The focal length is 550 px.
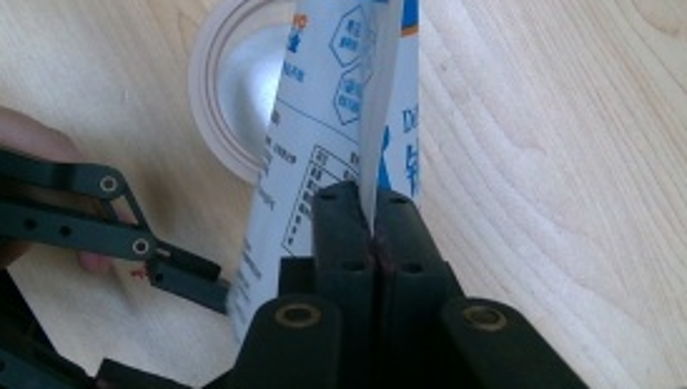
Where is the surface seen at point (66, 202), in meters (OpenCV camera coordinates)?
(-0.090, 0.002, 0.171)

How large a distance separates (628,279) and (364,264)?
0.260 metres

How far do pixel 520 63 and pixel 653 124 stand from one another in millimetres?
79

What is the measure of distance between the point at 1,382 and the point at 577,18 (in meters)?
0.303

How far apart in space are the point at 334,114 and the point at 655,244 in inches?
9.40

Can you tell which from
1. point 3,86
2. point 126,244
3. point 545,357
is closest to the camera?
point 545,357

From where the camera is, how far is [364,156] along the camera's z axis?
118 millimetres

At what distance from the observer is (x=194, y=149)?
0.891 feet

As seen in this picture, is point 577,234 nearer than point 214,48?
No

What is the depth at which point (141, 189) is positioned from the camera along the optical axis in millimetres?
269

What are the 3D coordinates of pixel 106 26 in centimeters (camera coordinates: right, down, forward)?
(-11.9, -8.4, 26.9)

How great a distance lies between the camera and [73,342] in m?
0.263

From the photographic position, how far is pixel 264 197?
0.154 meters

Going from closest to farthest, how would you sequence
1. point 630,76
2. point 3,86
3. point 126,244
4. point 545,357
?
point 545,357, point 126,244, point 3,86, point 630,76

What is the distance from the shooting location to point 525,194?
11.40 inches

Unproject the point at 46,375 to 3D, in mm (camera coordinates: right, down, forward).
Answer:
(-92, 56, 162)

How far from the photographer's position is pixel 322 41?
0.129 meters

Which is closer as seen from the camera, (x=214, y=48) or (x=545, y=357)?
(x=545, y=357)

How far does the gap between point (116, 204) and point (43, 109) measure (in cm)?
12.7

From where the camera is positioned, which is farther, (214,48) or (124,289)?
(124,289)

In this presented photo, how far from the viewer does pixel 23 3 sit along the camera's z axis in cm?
26.5

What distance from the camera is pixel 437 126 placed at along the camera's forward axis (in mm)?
285
